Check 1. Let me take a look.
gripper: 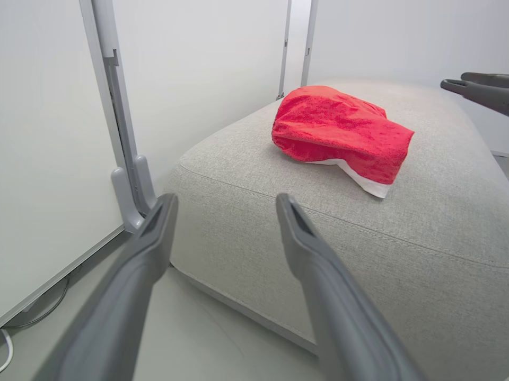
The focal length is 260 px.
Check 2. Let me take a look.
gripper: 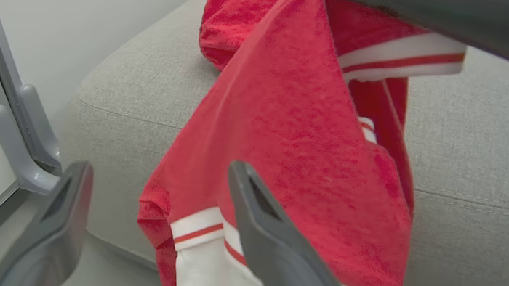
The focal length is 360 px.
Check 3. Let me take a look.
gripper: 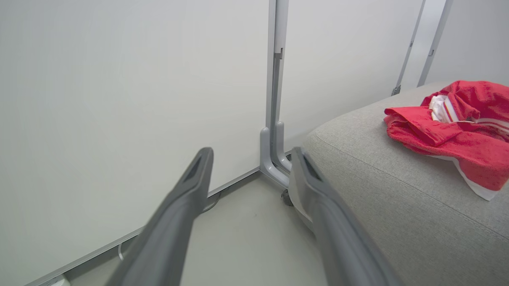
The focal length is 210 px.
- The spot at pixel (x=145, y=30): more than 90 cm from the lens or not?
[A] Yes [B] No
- B
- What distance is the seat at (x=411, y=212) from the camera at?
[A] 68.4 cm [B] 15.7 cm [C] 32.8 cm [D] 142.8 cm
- C
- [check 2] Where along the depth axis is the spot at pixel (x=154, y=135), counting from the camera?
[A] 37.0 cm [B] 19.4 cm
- A
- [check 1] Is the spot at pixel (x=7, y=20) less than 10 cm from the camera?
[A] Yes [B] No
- B
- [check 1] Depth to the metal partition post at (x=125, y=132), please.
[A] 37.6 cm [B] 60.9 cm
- B
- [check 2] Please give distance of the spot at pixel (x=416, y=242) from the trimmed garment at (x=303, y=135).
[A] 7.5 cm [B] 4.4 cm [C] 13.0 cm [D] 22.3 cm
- D
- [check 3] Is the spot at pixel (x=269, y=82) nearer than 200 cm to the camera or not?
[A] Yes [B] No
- A
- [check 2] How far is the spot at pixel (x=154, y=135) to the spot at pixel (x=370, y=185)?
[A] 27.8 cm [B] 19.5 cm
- A
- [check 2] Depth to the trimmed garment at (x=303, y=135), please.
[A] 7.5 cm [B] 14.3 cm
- B
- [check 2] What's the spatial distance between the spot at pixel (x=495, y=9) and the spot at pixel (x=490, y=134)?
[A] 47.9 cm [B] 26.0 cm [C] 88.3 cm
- B
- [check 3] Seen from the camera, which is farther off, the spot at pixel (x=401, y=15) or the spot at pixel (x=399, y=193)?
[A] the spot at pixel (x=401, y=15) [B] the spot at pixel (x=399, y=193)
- A
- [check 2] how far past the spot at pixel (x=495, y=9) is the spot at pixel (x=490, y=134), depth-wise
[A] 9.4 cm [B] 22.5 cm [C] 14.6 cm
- B
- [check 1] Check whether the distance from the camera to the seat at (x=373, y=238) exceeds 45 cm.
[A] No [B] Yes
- A
